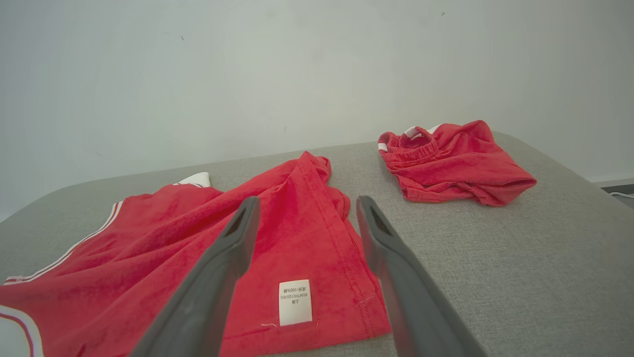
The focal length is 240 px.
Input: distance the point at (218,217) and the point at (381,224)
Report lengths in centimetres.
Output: 21.7 cm
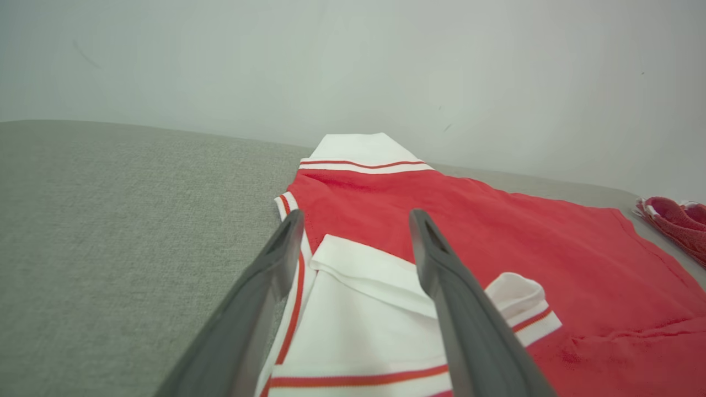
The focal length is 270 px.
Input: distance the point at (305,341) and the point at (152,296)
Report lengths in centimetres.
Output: 8.0 cm
